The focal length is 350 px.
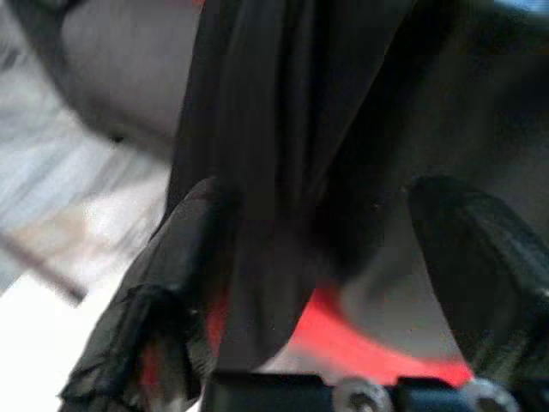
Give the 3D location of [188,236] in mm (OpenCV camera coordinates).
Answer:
(-16, 6, 63)

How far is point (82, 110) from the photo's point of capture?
827 millimetres

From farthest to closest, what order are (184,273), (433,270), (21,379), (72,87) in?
(72,87) > (21,379) > (433,270) > (184,273)

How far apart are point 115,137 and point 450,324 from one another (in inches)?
34.68

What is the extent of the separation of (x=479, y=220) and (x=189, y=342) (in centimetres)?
6.0

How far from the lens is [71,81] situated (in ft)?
2.628

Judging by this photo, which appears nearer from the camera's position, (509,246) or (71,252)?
(509,246)

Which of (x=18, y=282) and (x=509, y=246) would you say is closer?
(x=509, y=246)

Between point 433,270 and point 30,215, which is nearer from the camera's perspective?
point 433,270

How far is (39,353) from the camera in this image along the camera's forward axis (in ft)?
2.269

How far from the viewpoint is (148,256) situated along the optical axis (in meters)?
0.061

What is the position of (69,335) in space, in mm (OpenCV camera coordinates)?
(-427, 278, 714)

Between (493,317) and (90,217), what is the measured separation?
963 millimetres

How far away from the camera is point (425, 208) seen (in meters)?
0.085

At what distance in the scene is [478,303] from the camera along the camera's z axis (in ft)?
0.217

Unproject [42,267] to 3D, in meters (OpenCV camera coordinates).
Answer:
(-0.537, 0.153, 0.795)

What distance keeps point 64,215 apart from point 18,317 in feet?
0.840

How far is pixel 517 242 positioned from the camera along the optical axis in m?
0.062

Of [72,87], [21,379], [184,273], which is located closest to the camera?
[184,273]

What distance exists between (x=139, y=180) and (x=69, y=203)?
0.182 m

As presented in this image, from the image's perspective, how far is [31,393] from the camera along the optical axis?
651 millimetres

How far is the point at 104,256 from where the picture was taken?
819 mm
